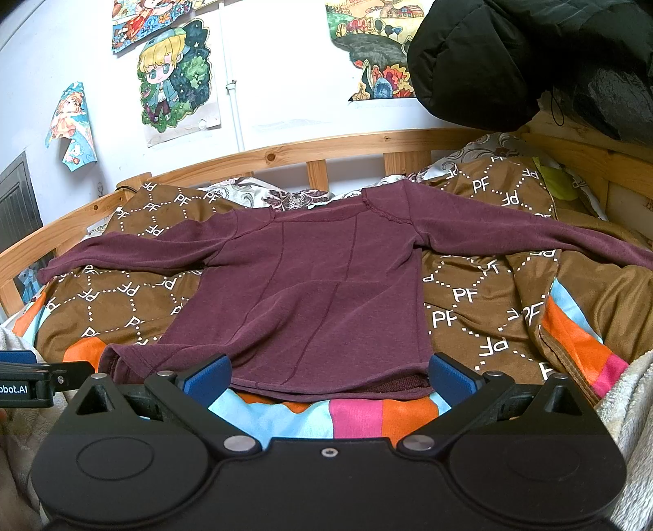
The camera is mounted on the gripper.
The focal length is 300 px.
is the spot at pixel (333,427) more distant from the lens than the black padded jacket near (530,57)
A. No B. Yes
A. No
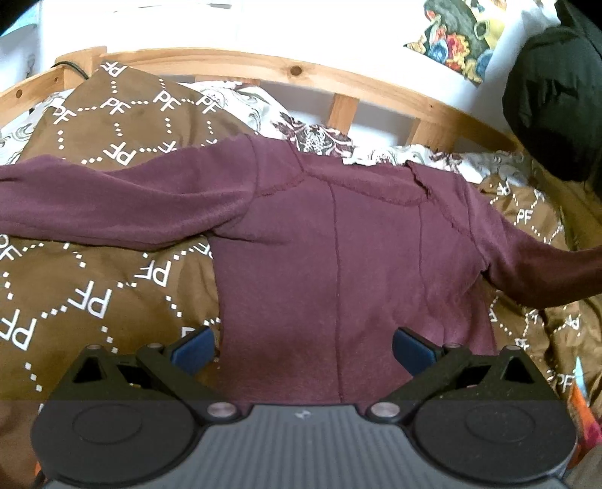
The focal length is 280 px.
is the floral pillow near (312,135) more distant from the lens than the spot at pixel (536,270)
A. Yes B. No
A. Yes
